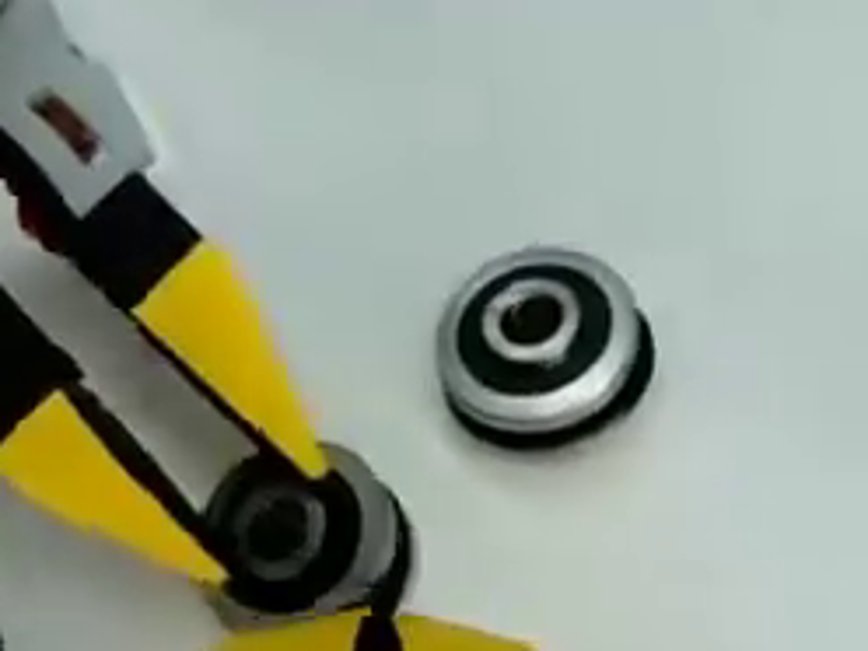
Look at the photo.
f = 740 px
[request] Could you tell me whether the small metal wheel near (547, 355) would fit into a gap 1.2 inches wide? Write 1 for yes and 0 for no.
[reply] 0
